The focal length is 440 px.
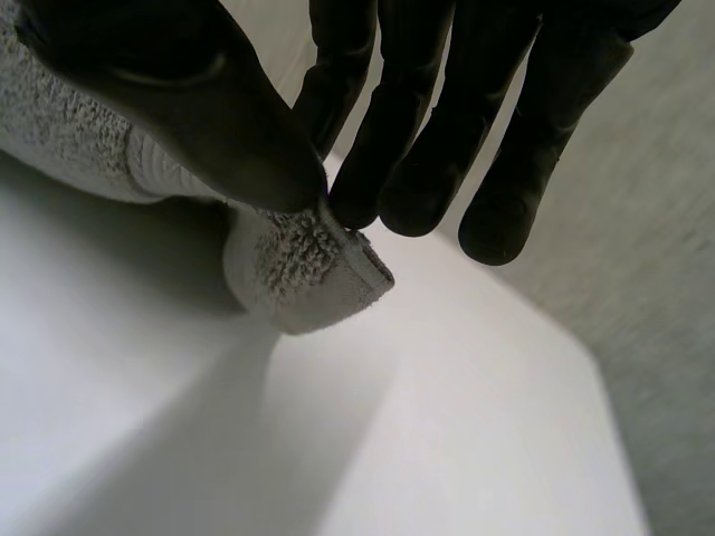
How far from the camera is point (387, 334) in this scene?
0.370m

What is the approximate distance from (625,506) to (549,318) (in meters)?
0.324

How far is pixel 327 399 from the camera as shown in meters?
0.272

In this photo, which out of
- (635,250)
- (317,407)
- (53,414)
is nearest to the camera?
(53,414)

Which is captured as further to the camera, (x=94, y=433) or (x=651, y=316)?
(x=651, y=316)

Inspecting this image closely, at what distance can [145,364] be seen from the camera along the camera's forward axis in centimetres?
21.3

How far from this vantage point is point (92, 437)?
0.178 m

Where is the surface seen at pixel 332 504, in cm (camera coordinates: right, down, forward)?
(-1.1, 12.1, 22.0)

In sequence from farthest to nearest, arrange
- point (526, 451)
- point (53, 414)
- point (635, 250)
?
1. point (635, 250)
2. point (526, 451)
3. point (53, 414)

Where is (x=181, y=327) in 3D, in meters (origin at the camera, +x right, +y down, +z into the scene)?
(-0.094, 0.035, 0.241)

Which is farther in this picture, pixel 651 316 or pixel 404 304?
pixel 651 316

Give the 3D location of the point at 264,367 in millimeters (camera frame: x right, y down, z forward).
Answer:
(-52, 61, 258)

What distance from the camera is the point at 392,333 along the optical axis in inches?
14.84

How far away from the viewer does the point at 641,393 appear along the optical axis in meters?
0.673

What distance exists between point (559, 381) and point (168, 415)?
1.508 feet

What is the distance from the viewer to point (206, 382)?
0.226m

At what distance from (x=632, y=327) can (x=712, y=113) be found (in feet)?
0.995

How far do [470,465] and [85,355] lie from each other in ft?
0.823

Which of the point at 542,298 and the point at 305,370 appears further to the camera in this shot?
the point at 542,298

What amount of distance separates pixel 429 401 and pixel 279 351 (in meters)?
0.129

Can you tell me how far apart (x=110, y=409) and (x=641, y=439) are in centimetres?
78.9

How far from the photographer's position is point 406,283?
47.6 cm

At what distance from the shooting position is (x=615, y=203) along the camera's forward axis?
0.608 metres
